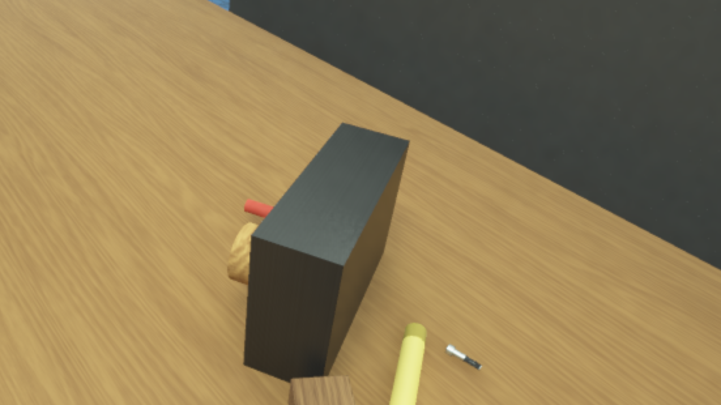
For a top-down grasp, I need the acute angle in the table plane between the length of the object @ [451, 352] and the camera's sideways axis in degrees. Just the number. 33
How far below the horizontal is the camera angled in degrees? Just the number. 34
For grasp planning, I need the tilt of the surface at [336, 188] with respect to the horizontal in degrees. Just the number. 0
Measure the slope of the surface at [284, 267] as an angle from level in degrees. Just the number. 90
